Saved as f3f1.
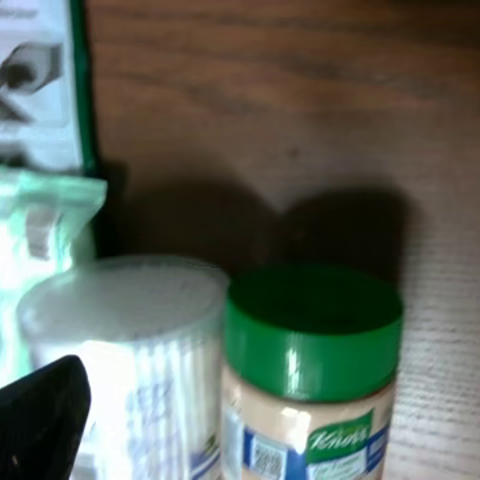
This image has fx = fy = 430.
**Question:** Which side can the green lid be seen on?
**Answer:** right

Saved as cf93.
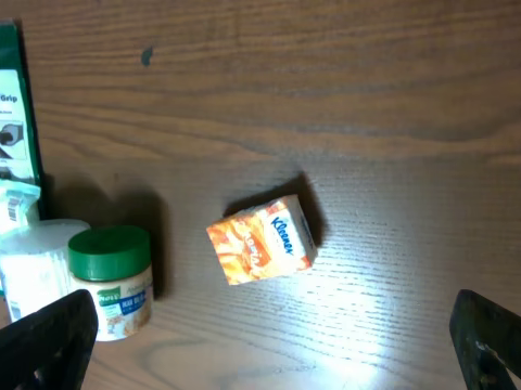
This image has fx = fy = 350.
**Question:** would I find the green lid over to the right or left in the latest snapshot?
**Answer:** left

